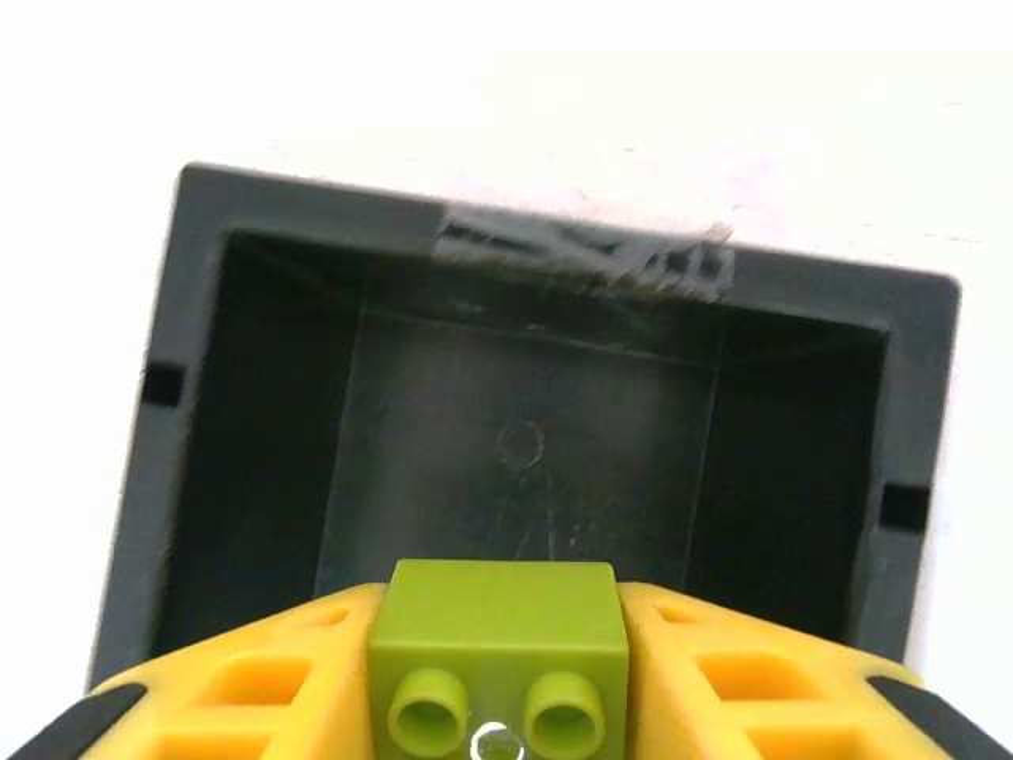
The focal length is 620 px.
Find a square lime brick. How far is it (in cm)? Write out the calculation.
Location: (508, 653)
Opposite edges: (369, 660), (627, 660)
Apparent size = 627 - 369 = 258 px
Physical size: about 3.0 cm
Distance from the camera = focal length * physical size / apparent size = 620 * 3.0 / 258 = 7.2 cm
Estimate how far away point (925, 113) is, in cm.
16.7
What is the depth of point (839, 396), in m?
0.106
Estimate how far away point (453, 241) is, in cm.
9.3
